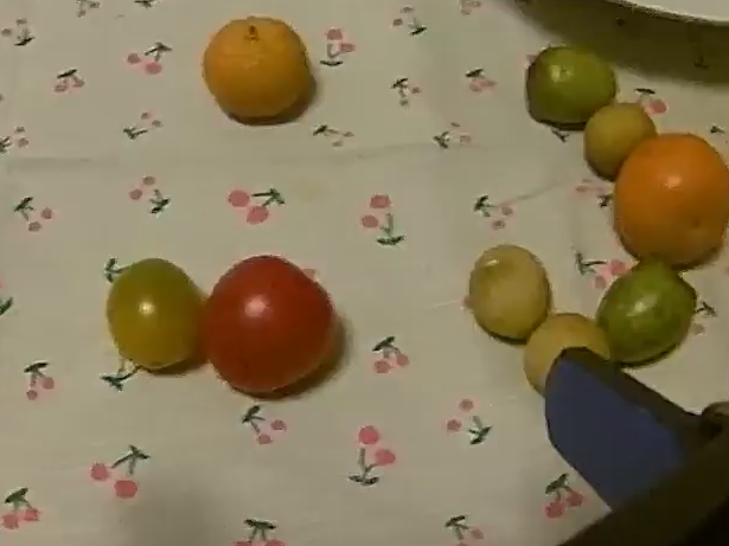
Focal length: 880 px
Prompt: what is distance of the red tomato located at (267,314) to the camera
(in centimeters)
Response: Looks like 23.8 cm.

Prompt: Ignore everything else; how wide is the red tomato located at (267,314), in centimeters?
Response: Somewhere near 3.7 cm.

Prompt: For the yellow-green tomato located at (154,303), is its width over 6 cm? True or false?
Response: False.

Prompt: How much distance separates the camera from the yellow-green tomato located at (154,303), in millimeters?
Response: 246 mm or so.

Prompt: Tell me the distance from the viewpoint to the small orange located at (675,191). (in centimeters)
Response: The small orange located at (675,191) sits about 25.5 cm away.

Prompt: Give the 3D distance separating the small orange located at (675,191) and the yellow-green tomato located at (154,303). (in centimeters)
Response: Looks like 16.3 cm.

